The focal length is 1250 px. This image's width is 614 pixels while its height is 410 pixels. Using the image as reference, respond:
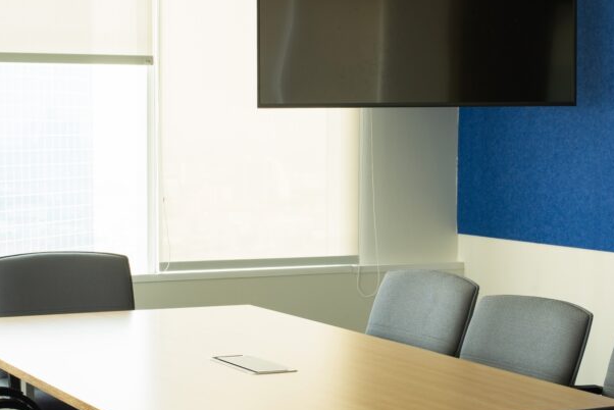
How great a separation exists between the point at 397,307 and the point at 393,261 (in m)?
1.86

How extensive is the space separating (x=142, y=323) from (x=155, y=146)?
1.57 m

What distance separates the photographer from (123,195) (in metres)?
6.06

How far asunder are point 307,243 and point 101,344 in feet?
7.79

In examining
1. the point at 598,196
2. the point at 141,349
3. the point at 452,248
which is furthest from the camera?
the point at 452,248

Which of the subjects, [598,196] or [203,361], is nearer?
[203,361]

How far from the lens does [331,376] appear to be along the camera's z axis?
370cm

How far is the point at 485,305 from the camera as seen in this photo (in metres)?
4.32

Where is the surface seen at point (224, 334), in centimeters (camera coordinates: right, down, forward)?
(-29, 46, 447)

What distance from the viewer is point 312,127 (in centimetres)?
648

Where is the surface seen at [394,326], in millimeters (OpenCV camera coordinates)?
(335, 468, 4793)

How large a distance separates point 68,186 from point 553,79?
2302mm

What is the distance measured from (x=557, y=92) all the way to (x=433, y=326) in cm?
160

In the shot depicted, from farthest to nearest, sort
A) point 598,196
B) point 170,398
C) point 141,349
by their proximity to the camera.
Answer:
1. point 598,196
2. point 141,349
3. point 170,398

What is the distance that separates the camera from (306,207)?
6475 mm

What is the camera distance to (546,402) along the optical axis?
3.36m

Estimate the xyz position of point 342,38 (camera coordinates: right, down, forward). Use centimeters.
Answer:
(16, -77, 581)

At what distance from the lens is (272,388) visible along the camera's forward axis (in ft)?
11.5

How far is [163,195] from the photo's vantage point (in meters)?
6.11

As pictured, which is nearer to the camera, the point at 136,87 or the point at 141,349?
the point at 141,349

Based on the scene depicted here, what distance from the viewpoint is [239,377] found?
3.65 meters

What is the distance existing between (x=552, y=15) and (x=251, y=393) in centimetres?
289

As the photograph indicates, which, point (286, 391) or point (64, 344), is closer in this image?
point (286, 391)
